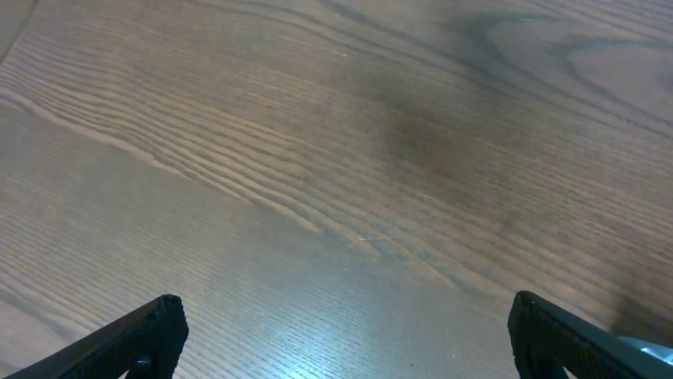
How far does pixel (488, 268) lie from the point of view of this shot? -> 30.6 cm
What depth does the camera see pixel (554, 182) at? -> 31.3 cm
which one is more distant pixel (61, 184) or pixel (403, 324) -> pixel (61, 184)
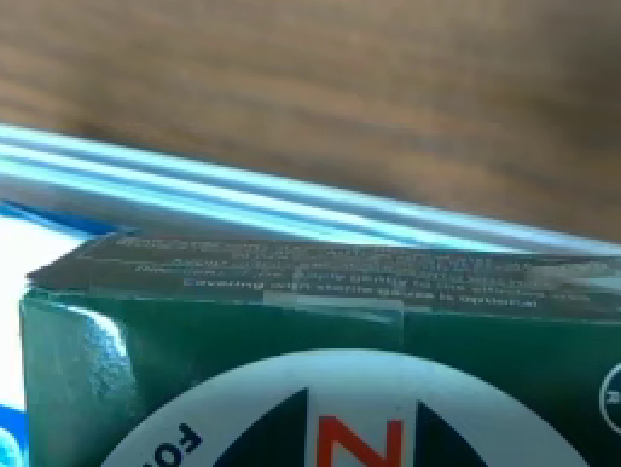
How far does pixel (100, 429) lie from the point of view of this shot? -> 7.0 cm
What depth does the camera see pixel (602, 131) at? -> 22.8 cm
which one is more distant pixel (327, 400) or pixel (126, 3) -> pixel (126, 3)
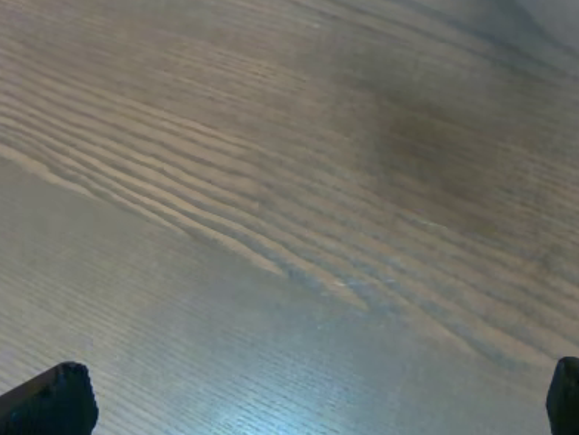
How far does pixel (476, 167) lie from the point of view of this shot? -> 32.3 cm
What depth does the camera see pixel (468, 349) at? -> 30.3 cm
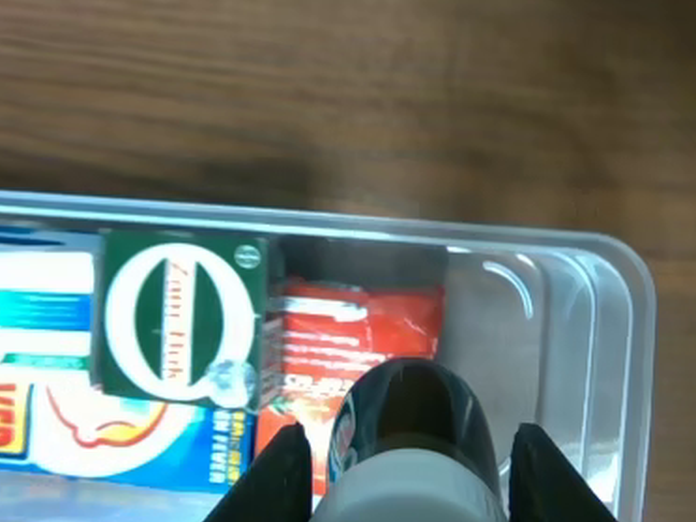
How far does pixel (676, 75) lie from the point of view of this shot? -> 25.0 cm
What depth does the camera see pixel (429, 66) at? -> 26.6 cm
